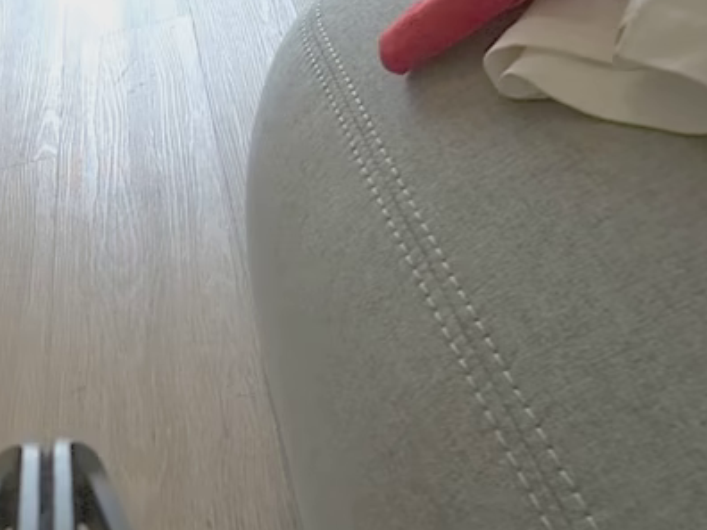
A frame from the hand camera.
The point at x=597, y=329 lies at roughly 251 mm from the camera.
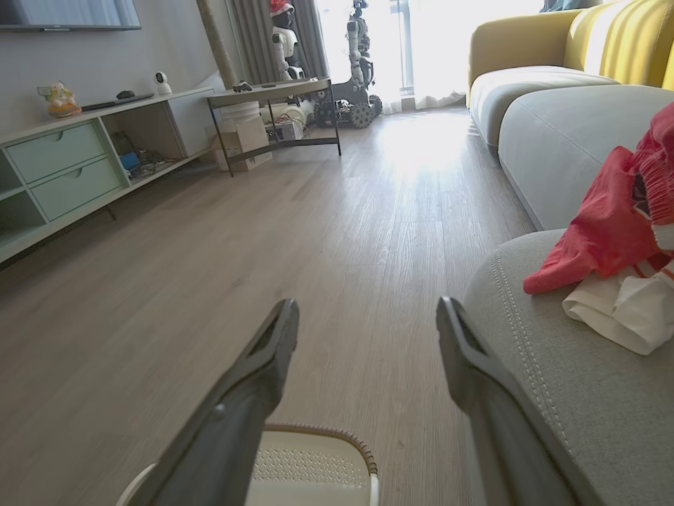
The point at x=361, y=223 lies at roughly 1371 mm from the camera.
